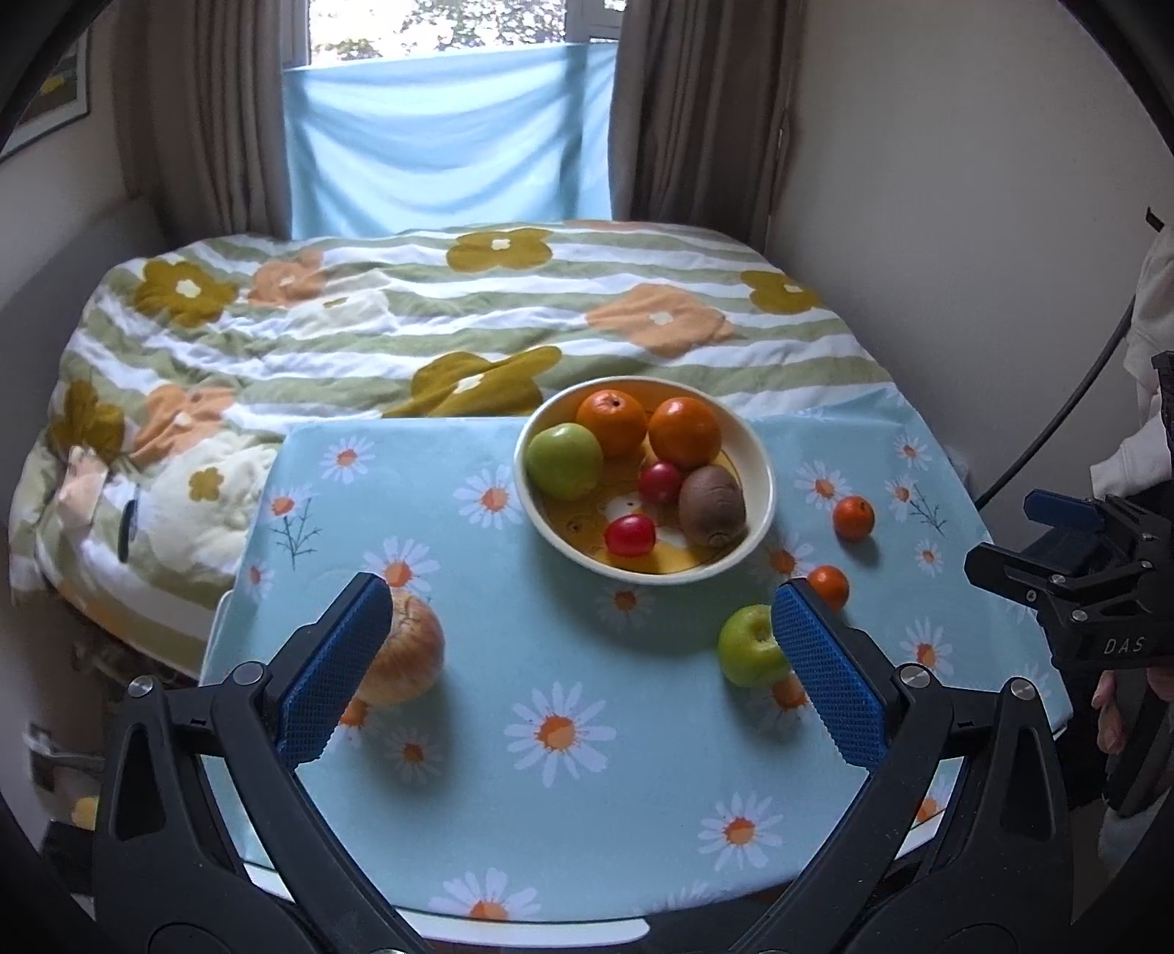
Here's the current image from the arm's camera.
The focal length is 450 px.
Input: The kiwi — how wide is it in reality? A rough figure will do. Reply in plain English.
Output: The real width of the kiwi is roughly 48 mm.
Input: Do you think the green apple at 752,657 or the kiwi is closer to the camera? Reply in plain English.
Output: Checking the green apple at 752,657 against the kiwi, the one with less depth is the green apple.
